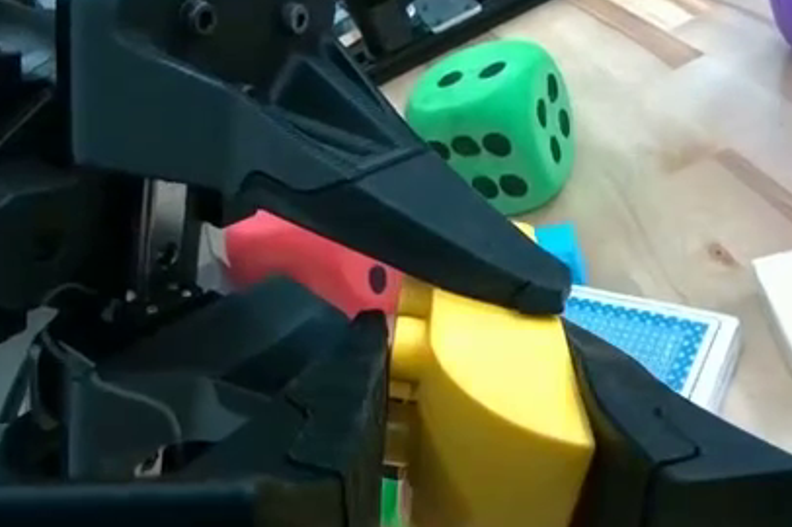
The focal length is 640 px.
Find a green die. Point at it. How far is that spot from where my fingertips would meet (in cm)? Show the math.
Where the fingertips would meet: at (467, 346), depth: about 10.9 cm
Green die: at (492, 123), depth: about 33.7 cm
Ahead = object depth - fingertip depth = 33.7 - 10.9 = 22.8 cm
Right of the fingertips: about 3.5 cm
Down from the fingertips: about -7.9 cm
Straight-line distance = sqrt(ahead^2 + right^2 + down^2) = sqrt(22.8^2 + 3.5^2 + (-7.9)^2) = 24.4 cm
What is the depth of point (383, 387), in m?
0.09
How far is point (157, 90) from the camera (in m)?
0.09
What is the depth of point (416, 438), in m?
0.09
